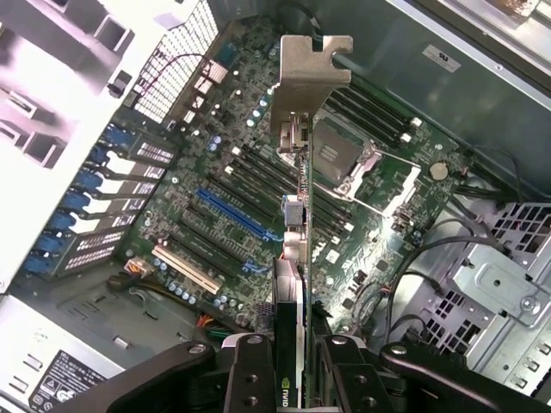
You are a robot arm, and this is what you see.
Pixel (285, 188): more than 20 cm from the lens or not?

yes

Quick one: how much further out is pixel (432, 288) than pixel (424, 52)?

12.3 cm

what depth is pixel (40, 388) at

24.8 cm

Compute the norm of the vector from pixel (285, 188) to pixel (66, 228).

21.5 cm

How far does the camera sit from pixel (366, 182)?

38.1 cm

